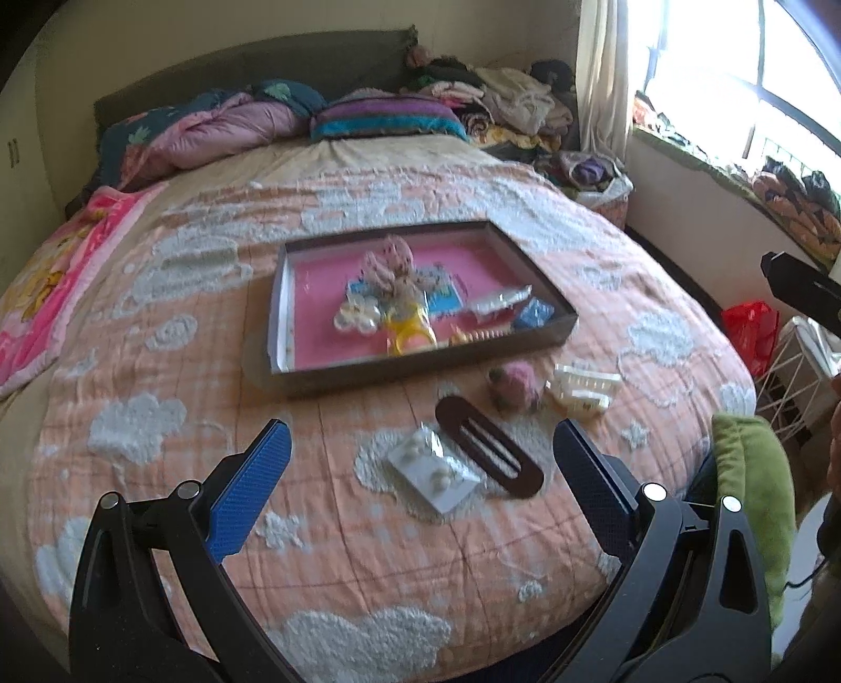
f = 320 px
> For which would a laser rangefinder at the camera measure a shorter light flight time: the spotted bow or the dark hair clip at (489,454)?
the dark hair clip
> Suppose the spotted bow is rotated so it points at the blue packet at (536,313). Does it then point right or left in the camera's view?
right
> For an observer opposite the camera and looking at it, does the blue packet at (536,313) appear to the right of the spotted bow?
no
